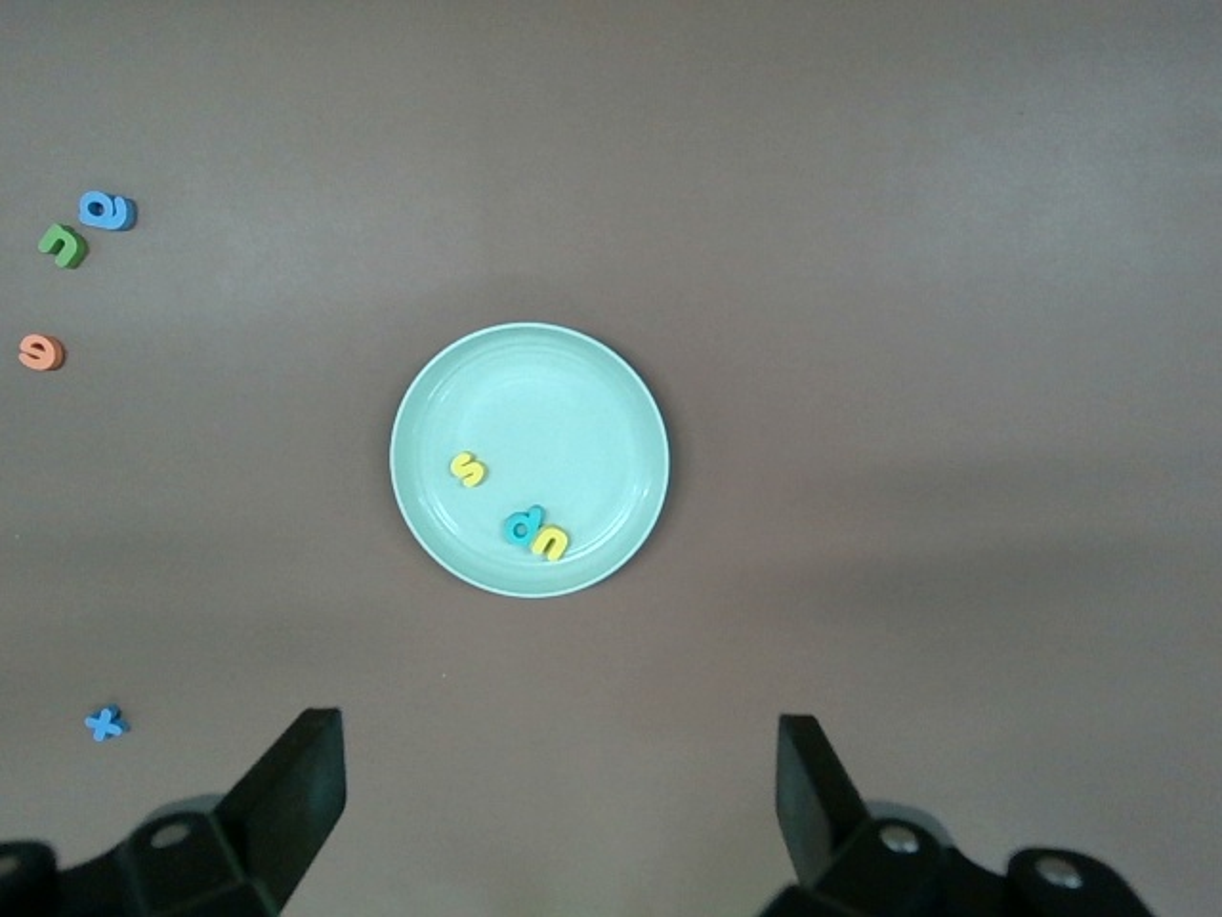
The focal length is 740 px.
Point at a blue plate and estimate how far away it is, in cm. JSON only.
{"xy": [548, 409], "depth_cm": 53.9}
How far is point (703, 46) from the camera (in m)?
0.496
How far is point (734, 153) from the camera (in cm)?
50.8
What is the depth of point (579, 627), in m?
0.573
